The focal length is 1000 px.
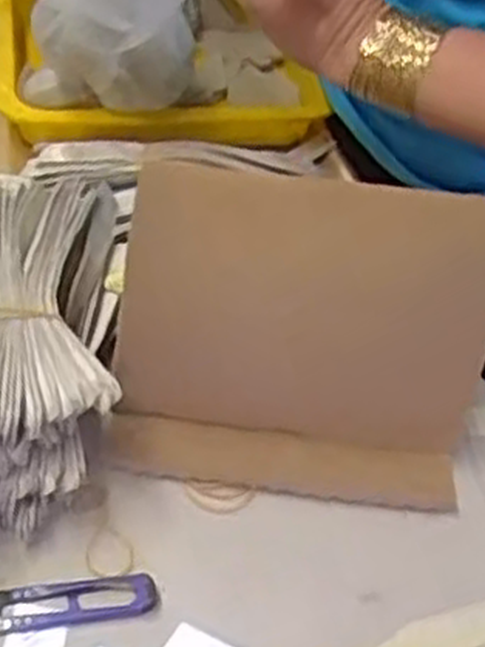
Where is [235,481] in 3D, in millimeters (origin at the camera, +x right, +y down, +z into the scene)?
(-4, 84, 538)

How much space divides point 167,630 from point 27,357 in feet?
0.482

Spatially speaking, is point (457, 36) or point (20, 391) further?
point (457, 36)

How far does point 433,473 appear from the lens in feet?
1.813

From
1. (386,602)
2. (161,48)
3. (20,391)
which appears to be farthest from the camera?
(161,48)

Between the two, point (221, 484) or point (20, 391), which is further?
point (221, 484)

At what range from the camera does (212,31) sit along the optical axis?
2.714 feet

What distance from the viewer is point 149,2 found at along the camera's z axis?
584 millimetres

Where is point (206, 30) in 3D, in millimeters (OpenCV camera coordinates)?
(-30, -242, 824)

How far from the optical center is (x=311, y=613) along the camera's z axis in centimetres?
49.7

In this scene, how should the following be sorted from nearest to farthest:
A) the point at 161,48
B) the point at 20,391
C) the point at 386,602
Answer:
the point at 20,391, the point at 386,602, the point at 161,48

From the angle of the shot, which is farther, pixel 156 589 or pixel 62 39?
pixel 62 39

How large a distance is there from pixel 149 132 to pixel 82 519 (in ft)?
0.986

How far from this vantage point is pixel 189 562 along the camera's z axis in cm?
50.6

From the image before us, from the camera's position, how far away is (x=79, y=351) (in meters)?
0.496

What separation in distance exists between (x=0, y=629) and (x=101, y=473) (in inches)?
3.91

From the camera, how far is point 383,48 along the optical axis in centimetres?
54.2

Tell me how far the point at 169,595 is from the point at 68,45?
0.352 m

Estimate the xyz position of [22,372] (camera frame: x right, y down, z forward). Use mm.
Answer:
(-104, 23, 469)

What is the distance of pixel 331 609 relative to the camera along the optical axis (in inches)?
19.74

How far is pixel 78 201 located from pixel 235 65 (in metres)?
0.258

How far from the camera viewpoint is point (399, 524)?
0.539 meters

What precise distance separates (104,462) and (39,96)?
0.973 ft
